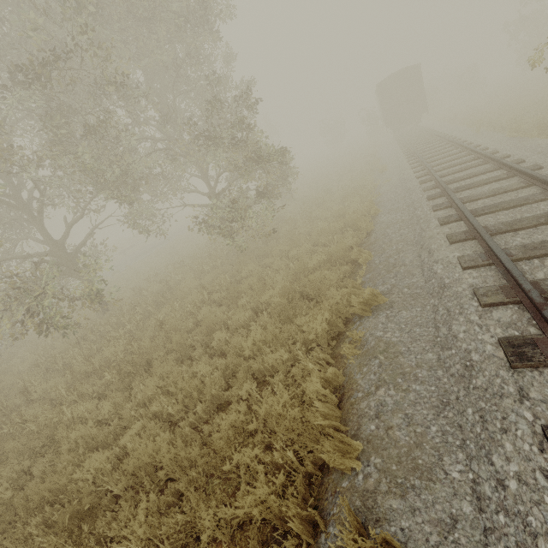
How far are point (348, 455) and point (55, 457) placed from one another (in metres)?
5.37

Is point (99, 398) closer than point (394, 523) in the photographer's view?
No

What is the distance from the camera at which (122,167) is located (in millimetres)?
10000

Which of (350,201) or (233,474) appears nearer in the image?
(233,474)

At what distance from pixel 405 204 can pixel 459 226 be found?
329 cm

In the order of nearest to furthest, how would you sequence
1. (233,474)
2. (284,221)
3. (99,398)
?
(233,474) < (99,398) < (284,221)

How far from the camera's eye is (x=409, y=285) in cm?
489

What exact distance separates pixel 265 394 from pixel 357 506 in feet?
7.48

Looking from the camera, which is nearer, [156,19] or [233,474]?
[233,474]

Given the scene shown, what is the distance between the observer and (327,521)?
8.58ft

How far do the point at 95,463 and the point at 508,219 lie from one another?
27.0 feet

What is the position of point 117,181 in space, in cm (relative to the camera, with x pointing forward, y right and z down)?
(1061, -605, -356)

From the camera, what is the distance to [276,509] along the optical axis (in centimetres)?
280

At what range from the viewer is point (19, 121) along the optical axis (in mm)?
10406

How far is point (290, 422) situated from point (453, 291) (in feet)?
9.91

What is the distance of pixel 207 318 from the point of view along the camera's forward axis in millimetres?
6836

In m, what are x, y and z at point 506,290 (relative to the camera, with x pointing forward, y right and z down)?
(3.59, 3.05, 0.22)

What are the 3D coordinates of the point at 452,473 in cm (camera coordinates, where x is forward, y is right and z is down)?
(232, 151, 169)

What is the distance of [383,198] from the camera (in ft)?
34.4

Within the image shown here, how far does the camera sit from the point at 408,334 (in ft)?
12.8

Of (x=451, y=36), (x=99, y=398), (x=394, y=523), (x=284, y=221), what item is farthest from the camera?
(x=451, y=36)

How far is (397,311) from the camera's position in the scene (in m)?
4.41
